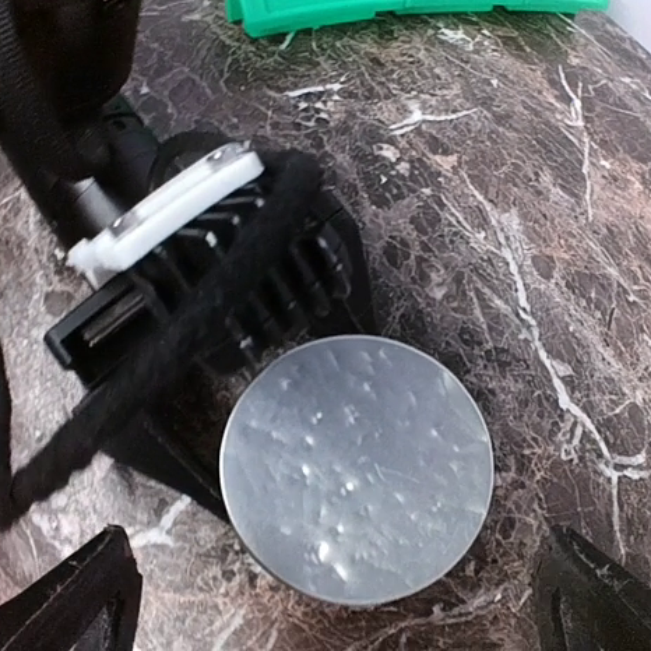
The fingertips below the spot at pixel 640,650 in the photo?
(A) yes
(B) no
(B)
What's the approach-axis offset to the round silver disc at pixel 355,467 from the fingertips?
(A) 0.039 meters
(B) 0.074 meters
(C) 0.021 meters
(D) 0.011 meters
(A)
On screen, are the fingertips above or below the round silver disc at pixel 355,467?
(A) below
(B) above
(A)
